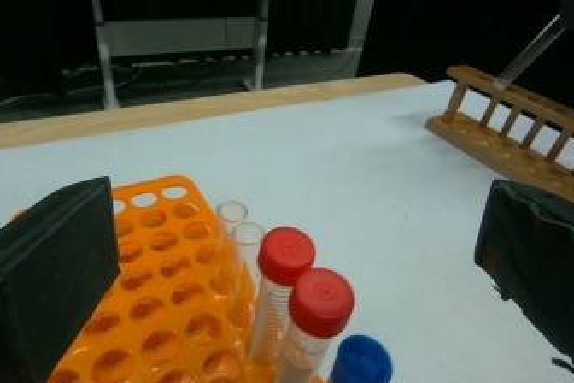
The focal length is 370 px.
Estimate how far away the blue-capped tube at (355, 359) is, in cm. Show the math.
True size ≈ 1.6 cm
Edge pixels: (335, 359), (390, 359)
Apparent size = 390 − 335 = 55 px
Distance = focal length × true size / apparent size = 370 × 1.6 / 55 = 10.8 cm
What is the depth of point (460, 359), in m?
0.24
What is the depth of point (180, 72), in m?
2.15
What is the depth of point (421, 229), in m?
0.34
